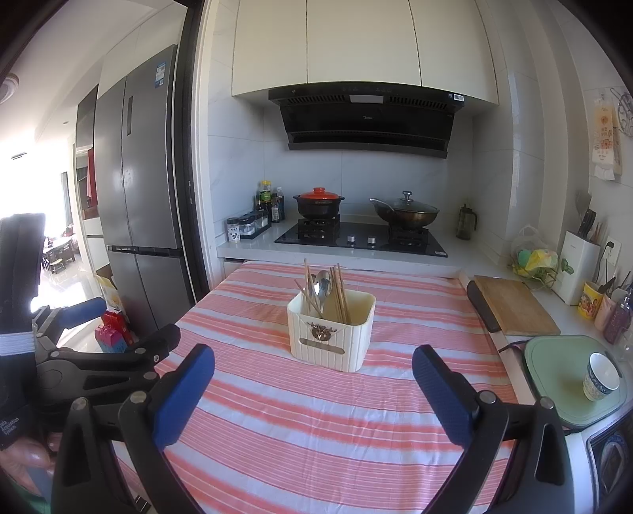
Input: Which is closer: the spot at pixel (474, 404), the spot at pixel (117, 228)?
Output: The spot at pixel (474, 404)
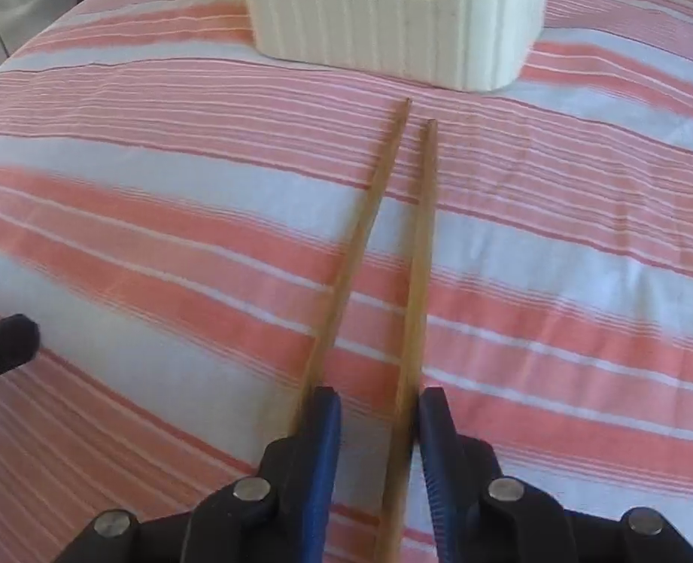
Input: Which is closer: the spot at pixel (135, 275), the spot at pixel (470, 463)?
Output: The spot at pixel (470, 463)
